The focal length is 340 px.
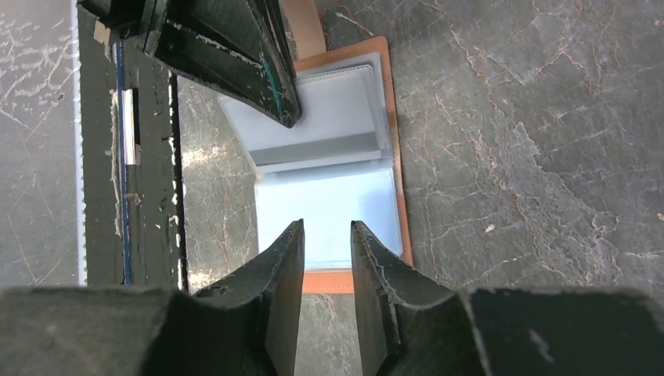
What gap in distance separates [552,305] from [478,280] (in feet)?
0.57

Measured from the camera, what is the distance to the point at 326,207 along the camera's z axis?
0.21m

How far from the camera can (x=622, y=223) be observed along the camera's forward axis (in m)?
0.17

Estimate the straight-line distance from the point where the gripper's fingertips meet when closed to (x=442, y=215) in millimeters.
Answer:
84

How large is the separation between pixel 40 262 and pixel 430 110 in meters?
0.40

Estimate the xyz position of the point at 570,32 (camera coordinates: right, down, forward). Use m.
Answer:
(0.127, -0.083, 0.178)

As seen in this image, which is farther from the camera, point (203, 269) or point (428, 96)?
point (203, 269)

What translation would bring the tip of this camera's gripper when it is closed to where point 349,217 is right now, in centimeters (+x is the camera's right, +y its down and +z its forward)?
(1.3, 0.1, 5.9)

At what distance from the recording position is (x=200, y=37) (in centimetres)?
16.6

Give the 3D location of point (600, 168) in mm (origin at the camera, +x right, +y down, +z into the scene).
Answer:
(137, -11, 170)

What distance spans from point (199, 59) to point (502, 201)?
0.591ft

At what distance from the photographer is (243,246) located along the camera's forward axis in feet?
0.82

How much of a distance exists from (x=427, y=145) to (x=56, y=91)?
375mm

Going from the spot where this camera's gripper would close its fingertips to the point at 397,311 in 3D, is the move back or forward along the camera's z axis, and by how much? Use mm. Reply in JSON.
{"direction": "back", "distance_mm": 100}

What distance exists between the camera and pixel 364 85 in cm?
18.0

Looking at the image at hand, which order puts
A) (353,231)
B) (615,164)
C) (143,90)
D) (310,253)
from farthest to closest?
(143,90) → (310,253) → (615,164) → (353,231)

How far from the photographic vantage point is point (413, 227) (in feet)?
0.67

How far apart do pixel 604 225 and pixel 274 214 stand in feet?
0.61

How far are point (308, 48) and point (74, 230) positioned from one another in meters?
0.28

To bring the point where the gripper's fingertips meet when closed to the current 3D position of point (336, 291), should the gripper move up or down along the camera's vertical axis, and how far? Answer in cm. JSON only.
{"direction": "down", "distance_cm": 4.9}

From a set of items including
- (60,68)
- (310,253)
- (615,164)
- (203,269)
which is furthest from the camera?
(60,68)

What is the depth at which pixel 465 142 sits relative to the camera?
19.5cm

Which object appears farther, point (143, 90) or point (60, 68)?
point (60, 68)

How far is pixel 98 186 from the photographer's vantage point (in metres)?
0.31

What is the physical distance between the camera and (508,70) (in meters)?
0.19

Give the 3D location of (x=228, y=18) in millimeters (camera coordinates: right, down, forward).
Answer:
(-49, -82, 161)

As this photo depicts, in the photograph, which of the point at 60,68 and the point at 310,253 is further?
the point at 60,68
